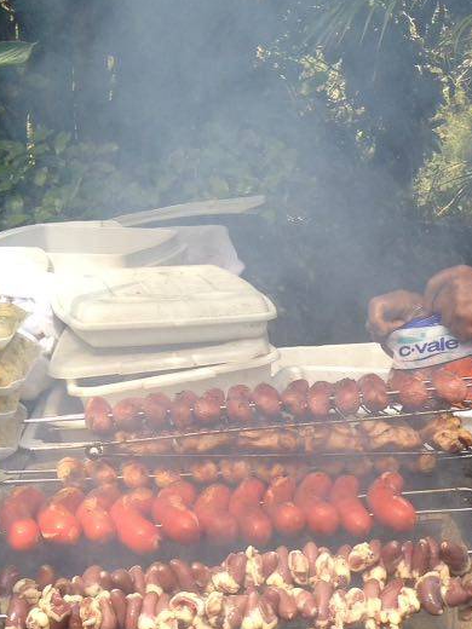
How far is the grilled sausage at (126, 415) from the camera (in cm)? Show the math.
Edge pixels: (129, 397), (129, 432)
Actual size ≈ 9.3 cm
Size in the image = 432 − 397 = 35 px
Focal length ≈ 910 px
Depth = focal length × actual size ÷ size in the image = 910 × 9.3 ÷ 35 = 241.8 cm
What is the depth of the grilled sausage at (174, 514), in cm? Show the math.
Edge pixels: (156, 496), (197, 540)
Actual size ≈ 13.9 cm
Size in the image = √((197 − 156)² + (540 − 496)²) = 60 px
Depth = focal length × actual size ÷ size in the image = 910 × 13.9 ÷ 60 = 210.8 cm
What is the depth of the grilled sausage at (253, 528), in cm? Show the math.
Edge pixels: (256, 505), (256, 546)
Actual size ≈ 9.6 cm
Size in the image = 546 − 505 = 41 px
Depth = focal length × actual size ÷ size in the image = 910 × 9.6 ÷ 41 = 213.1 cm
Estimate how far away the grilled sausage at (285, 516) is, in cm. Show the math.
Edge pixels: (270, 517), (304, 517)
Actual size ≈ 8.2 cm
Size in the image = 304 − 270 = 34 px
Depth = focal length × actual size ÷ size in the image = 910 × 8.2 ÷ 34 = 219.5 cm
